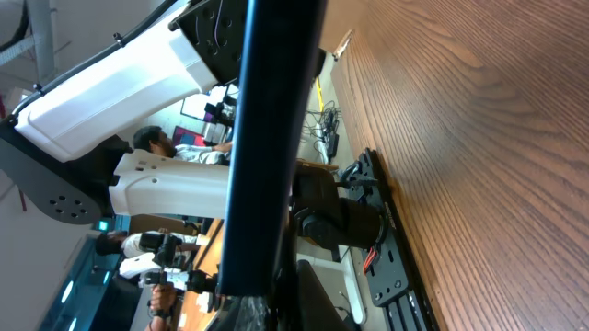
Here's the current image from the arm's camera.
please estimate depth for the spot at column 424, row 126
Options: 43 centimetres | 24 centimetres
43 centimetres
Next, the distance between the spot at column 17, row 246 and the spot at column 76, row 244.
Options: 65 centimetres | 126 centimetres | 33 centimetres
65 centimetres
What depth does the camera see the spot at column 17, row 246 at?
Options: 393 centimetres | 746 centimetres
393 centimetres
So how much further back is the spot at column 24, row 170 than the spot at column 555, row 261, then?
Options: 4 centimetres | 2 centimetres | 1 centimetre
4 centimetres
Give me the depth of the spot at column 76, row 244.
Options: 440 centimetres | 863 centimetres
440 centimetres
From this vantage point, how far off is the spot at column 28, row 296?
Options: 390 centimetres | 727 centimetres
390 centimetres
